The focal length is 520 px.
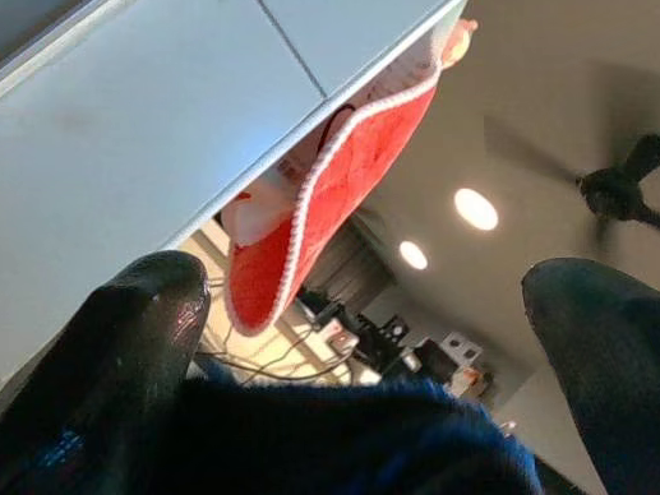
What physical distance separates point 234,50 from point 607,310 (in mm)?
295

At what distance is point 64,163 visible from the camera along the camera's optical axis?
28.8 cm

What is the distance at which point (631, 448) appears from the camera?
71 mm

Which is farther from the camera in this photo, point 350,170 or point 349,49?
point 350,170

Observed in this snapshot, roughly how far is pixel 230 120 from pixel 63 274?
13.9cm

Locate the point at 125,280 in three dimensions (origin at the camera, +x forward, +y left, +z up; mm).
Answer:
(82, 32, -5)

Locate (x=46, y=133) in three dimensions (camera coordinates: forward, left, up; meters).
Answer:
(0.278, 0.154, 0.062)

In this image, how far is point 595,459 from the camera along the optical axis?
3.15 inches

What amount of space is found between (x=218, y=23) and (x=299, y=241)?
190 mm

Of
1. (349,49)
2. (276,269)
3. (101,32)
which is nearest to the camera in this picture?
(101,32)

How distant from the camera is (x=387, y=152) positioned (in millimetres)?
525

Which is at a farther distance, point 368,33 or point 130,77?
point 368,33

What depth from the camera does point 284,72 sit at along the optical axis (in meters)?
0.34

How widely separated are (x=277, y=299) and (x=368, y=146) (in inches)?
6.47

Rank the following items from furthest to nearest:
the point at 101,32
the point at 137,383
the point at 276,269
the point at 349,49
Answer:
1. the point at 276,269
2. the point at 349,49
3. the point at 101,32
4. the point at 137,383

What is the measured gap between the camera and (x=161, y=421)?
3.15 inches

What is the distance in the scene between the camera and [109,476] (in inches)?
2.51

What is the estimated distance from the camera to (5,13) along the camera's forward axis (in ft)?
0.81

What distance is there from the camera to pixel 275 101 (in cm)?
34.8

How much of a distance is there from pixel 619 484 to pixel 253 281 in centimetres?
43.7

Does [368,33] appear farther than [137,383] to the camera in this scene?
Yes

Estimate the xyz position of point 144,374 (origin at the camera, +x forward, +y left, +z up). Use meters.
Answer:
(0.072, 0.026, -0.018)
